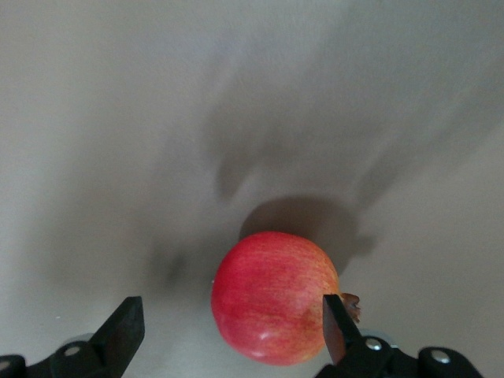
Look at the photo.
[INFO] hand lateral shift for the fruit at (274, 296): 2 cm right
